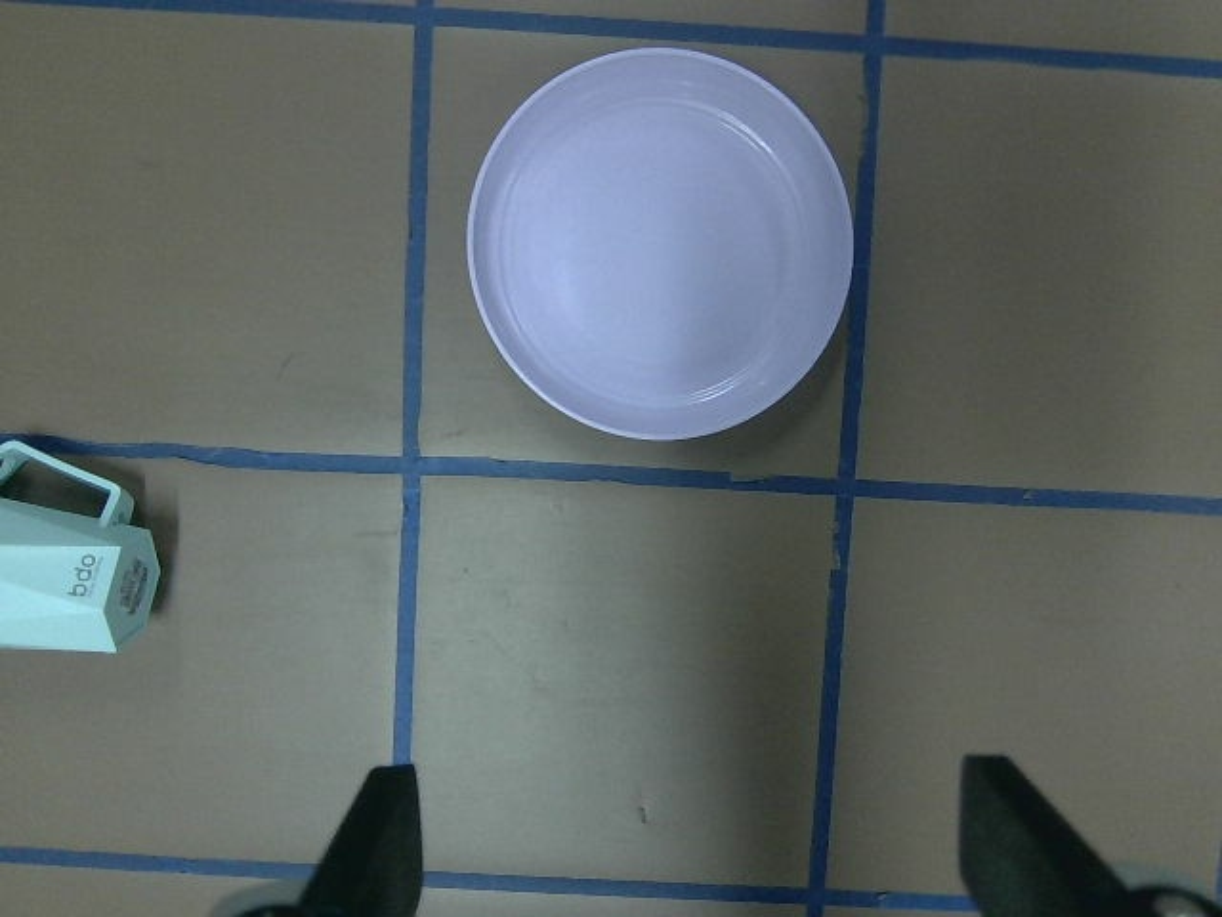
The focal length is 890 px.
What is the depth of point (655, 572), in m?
0.502
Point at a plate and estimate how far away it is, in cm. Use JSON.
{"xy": [659, 241], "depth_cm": 48.0}
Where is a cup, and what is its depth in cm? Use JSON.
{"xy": [73, 598], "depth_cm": 43.2}
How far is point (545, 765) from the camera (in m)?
0.510
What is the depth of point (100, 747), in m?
0.506
